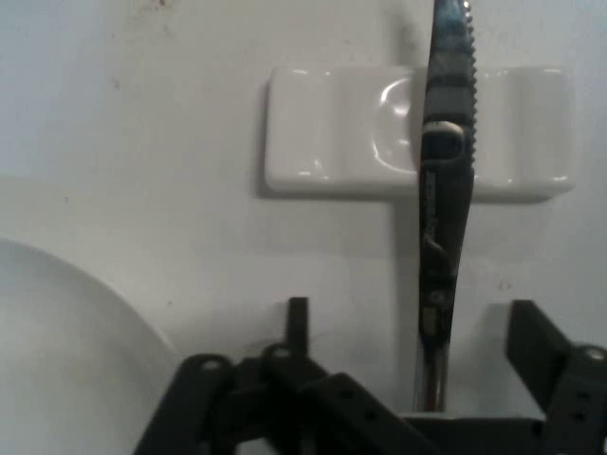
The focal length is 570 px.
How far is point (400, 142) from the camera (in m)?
0.185
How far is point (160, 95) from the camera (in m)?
0.202
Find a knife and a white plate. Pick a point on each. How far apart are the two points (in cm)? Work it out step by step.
Knife: at (445, 190), depth ≈ 18.0 cm
White plate: at (56, 351), depth ≈ 19.9 cm
Difference across the image ≈ 14.0 cm
Depth difference = 19.9 − 18.0 = 1.9 cm
Straight-line distance = √(difference across the image² + depth difference²) = √(14.0² + 1.9²) = 14.1 cm
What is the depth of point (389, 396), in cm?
19.8
